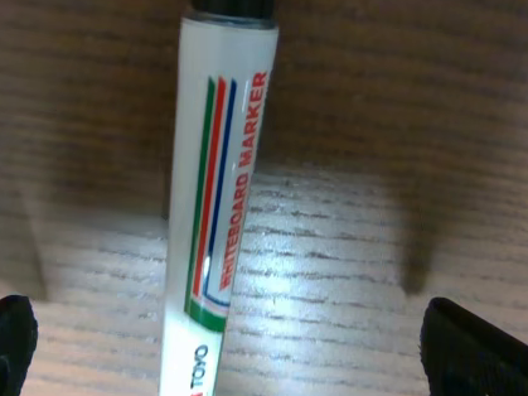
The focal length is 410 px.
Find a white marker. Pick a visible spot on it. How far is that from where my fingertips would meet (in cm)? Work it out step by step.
Where the fingertips would meet: at (216, 321), depth ~ 9.5 cm
White marker: at (227, 43), depth ~ 6.3 cm
Forward = object depth - fingertip depth = 6.3 - 9.5 = -3.2 cm
Right of the fingertips ~ 0.2 cm
Down from the fingertips ~ -5.4 cm
Straight-line distance = sqrt(forward**2 + right**2 + down**2) = sqrt((-3.2)**2 + 0.2**2 + (-5.4)**2) = 6.3 cm
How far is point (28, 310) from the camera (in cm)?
9.9
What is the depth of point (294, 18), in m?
0.075
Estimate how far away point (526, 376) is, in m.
0.064
